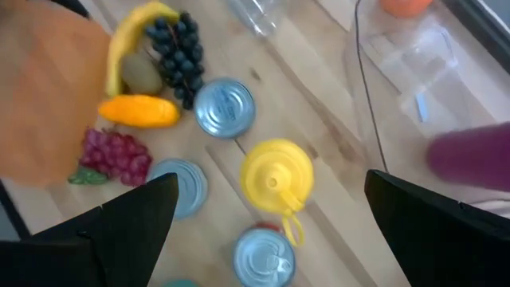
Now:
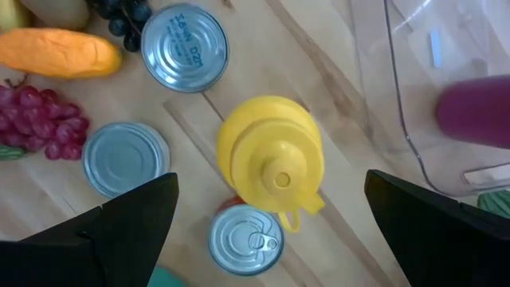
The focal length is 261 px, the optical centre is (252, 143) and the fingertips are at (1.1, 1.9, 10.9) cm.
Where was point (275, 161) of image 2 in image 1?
[270, 173]
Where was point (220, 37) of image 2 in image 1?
[249, 100]
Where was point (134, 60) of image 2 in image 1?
[188, 115]
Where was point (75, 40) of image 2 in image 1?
[151, 102]
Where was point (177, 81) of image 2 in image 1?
[217, 130]
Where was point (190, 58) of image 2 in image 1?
[227, 114]
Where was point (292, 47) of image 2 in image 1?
[305, 107]
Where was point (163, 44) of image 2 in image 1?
[209, 104]
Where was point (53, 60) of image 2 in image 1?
[137, 115]
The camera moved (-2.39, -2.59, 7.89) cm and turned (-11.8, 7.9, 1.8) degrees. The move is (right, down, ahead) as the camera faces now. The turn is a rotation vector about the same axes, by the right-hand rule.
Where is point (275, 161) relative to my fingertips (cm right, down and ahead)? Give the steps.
In image 1: (270, 173)
Lens distortion: small
Corrected for the turn = (270, 173) rotated by (11.8, -7.9, -1.8) degrees = (234, 119)
Parallax in y = 119 - 161 = -42 px
Pixels from centre = 119 - 143 = -24 px
Depth = (focal length × move down - pixels from centre × move ahead) / parallax = (261 × (-2.59) - (-24) × 7.89) / (-42) = (-675.99 - (-189.36)) / (-42) = -486.63 / (-42) = 11.6 cm
Right of the camera = (x - centre x) × depth / focal length = (275 - 252) × 11.6 / 261 = 1.0 cm
Down from the camera = (y - centre y) × depth / focal length = (161 - 143) × 11.6 / 261 = 0.8 cm
From the fingertips = (right, down, depth) - fingertips = (1.0, 0.8, 11.6) - (1.1, 1.9, 10.9) = (-0.1, -1.1, 0.7) cm
Between the fingers? maybe
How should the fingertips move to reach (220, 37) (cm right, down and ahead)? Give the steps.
In image 1: (249, 100)
Lens distortion: small
Corrected for the turn = (249, 100) rotated by (11.8, -7.9, -1.8) degrees = (209, 42)
Parallax in x = 209 - 220 = -11 px
Pixels from centre = 209 - 252 = -43 px
Depth = (focal length × move right - pixels from centre × move ahead) / parallax = (261 × (-2.39) - (-43) × 7.89) / (-11) = (-623.79 - (-339.27)) / (-11) = -284.52 / (-11) = 25.9 cm
Right of the camera = (x - centre x) × depth / focal length = (220 - 252) × 25.9 / 261 = -3.2 cm
Down from the camera = (y - centre y) × depth / focal length = (37 - 143) × 25.9 / 261 = -10.5 cm
From the fingertips = (right, down, depth) - fingertips = (-3.2, -10.5, 25.9) - (1.1, 1.9, 10.9) = (-4.3, -12.4, 15.0) cm
Between the fingers? no
